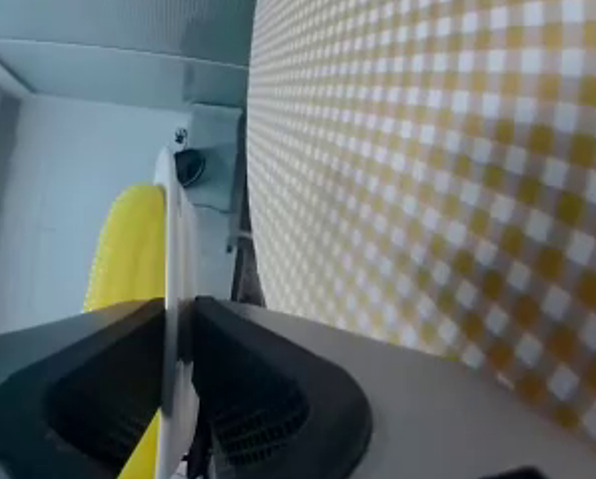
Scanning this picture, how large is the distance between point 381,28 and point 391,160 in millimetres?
98

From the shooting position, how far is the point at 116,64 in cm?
147.0

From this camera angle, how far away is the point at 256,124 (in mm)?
510

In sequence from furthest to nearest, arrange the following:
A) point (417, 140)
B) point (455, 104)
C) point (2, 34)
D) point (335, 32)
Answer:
point (2, 34) > point (335, 32) > point (417, 140) > point (455, 104)

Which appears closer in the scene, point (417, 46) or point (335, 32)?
point (417, 46)

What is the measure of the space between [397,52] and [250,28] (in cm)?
137.0

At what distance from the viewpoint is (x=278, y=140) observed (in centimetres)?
40.1

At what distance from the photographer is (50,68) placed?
55.82 inches

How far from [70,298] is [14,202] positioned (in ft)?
3.60

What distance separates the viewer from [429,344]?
0.17 metres

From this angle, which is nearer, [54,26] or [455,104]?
[455,104]

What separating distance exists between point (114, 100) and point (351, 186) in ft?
8.97

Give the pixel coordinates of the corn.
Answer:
[126,242]

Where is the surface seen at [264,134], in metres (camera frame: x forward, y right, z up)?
(0.466, -0.048, 0.165)

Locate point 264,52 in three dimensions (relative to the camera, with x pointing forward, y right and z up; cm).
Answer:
(48.2, -4.3, 33.2)

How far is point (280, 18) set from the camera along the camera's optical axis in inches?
15.87

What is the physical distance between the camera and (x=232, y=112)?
2281mm

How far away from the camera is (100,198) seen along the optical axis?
91.11 inches
